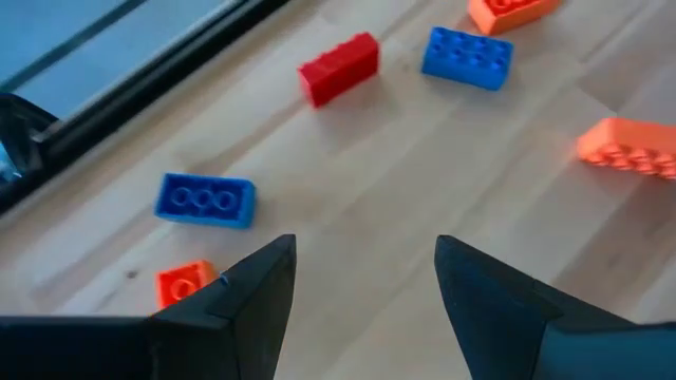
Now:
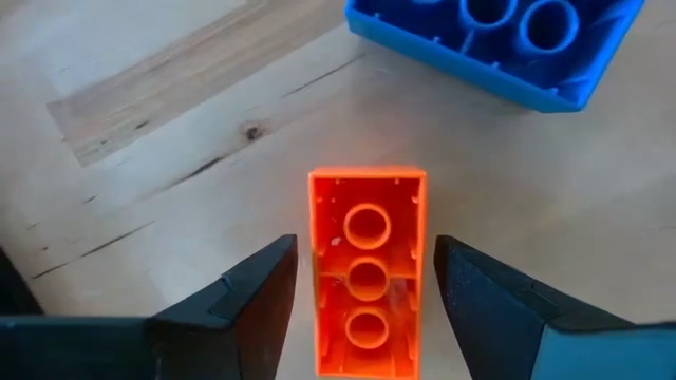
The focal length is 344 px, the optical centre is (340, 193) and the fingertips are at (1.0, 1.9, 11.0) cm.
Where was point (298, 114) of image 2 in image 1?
[151, 260]
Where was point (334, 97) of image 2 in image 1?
[166, 249]
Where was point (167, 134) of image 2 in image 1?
[90, 287]
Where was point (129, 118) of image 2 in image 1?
[72, 285]
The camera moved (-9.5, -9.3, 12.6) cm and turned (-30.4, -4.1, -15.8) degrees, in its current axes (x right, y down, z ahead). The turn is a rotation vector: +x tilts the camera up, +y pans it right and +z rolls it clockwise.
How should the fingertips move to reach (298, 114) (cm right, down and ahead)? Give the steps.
Match in image 1: (151, 260)
Lens distortion: small
Without the rotation = (151, 260) rotated by (30.4, 4.1, 15.8) degrees = (183, 20)
Shift in x = 183 - 298 = -115 px
Pixels from centre = 183 - 340 = -157 px
Depth = (focal length × move right - pixels from centre × move ahead) / shift = (344 × (-9.5) - (-157) × 12.6) / (-115) = (-3268 - (-1978.2)) / (-115) = -1289.8 / (-115) = 11.2 cm
Right of the camera = (x - centre x) × depth / focal length = (298 - 340) × 11.2 / 344 = -1.4 cm
Down from the camera = (y - centre y) × depth / focal length = (114 - 193) × 11.2 / 344 = -2.6 cm
From the fingertips = (right, down, depth) - fingertips = (-1.4, -2.6, 11.2) - (1.0, 1.9, 11.0) = (-2.4, -4.5, 0.2) cm
Between the fingers? no
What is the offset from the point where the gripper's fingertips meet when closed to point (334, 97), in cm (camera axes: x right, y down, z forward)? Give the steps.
Match in image 1: (166, 249)
Lens distortion: small
Without the rotation = (166, 249) rotated by (30.4, 4.1, 15.8) degrees = (199, 12)
Shift in x = 199 - 334 = -135 px
Pixels from centre = 199 - 340 = -141 px
Depth = (focal length × move right - pixels from centre × move ahead) / shift = (344 × (-9.5) - (-141) × 12.6) / (-135) = (-3268 - (-1776.6)) / (-135) = -1491.4 / (-135) = 11.0 cm
Right of the camera = (x - centre x) × depth / focal length = (334 - 340) × 11.0 / 344 = -0.2 cm
Down from the camera = (y - centre y) × depth / focal length = (97 - 193) × 11.0 / 344 = -3.1 cm
From the fingertips = (right, down, depth) - fingertips = (-0.2, -3.1, 11.0) - (1.0, 1.9, 11.0) = (-1.2, -5.0, 0.0) cm
Between the fingers? no
